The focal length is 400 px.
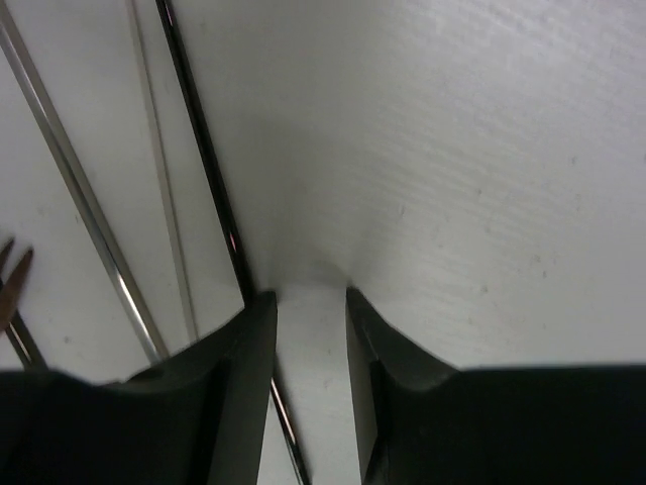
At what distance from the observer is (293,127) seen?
122 millimetres

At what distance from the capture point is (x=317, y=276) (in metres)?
0.15

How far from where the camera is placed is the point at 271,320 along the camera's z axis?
13.0cm

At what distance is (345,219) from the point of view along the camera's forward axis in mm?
136

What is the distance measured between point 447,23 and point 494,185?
1.98 inches

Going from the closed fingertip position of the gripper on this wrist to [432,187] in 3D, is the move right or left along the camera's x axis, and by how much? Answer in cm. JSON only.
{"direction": "right", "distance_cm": 4.0}

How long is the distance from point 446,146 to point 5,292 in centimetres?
17.4

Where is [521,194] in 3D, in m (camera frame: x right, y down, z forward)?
(0.064, -0.016, 0.128)

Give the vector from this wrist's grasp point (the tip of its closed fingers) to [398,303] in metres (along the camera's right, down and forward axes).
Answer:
(0.033, 0.003, 0.003)

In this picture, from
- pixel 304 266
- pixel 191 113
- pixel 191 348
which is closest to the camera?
pixel 191 348

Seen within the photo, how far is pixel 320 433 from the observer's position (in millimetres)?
192

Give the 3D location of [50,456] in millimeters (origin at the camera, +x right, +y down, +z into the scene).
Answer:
(-23, 18, 33)

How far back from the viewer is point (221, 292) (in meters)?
0.15

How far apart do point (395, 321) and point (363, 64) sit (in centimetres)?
9.4

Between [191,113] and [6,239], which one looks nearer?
[191,113]

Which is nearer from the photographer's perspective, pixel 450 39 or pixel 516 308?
pixel 450 39

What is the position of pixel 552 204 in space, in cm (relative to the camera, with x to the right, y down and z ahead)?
(7.5, -1.3, 12.9)

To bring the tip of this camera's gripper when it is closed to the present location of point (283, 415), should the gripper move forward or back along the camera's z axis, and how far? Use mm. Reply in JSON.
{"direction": "forward", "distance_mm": 36}

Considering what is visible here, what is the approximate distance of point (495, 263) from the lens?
14.1 cm

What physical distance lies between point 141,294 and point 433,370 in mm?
124

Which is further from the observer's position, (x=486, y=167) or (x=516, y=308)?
(x=516, y=308)

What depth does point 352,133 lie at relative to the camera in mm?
122

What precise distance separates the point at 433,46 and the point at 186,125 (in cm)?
7.7

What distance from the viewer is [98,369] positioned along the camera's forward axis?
179mm

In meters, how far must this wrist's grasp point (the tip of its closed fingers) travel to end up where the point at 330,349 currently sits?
0.03

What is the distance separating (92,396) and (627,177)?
0.491ft

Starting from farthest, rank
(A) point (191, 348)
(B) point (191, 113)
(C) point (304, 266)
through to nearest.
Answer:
(C) point (304, 266)
(B) point (191, 113)
(A) point (191, 348)
